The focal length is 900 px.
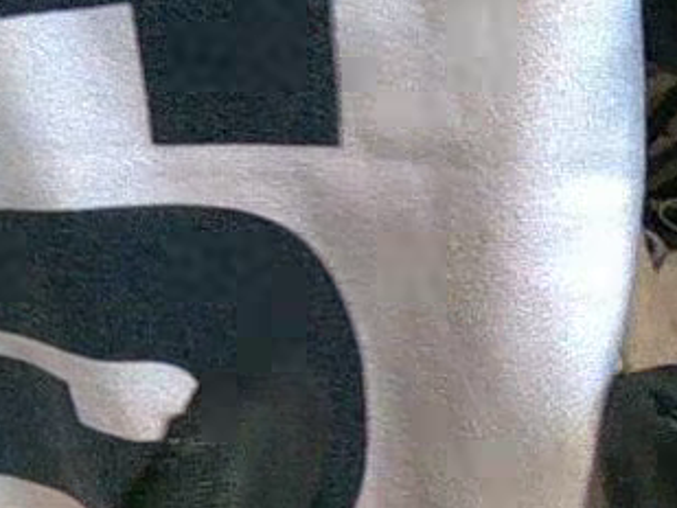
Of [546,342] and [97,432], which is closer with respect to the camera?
[546,342]

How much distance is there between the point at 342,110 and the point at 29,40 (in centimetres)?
4.5

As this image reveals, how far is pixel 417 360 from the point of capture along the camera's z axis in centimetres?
11.0

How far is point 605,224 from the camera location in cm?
9.6

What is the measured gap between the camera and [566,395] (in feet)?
0.328

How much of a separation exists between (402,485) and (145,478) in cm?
5.2

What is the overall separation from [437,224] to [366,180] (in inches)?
0.43

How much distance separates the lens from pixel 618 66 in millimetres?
93

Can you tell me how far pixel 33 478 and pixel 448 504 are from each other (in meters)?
0.091

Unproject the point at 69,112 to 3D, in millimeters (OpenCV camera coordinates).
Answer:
(-36, -19, 124)

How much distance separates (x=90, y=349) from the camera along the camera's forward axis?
140 millimetres

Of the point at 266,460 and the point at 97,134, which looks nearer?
the point at 266,460

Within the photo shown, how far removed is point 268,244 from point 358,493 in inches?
1.45

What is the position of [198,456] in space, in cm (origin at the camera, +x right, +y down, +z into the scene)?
(-1.2, 1.7, 7.6)

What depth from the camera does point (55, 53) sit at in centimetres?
12.2

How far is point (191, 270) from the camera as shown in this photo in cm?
12.5

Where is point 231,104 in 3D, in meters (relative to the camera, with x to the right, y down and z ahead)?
(-0.013, -0.019, 0.115)

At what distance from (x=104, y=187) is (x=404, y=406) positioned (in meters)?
0.051

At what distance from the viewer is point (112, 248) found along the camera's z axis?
129mm

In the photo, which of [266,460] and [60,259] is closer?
[266,460]

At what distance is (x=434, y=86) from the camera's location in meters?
0.100
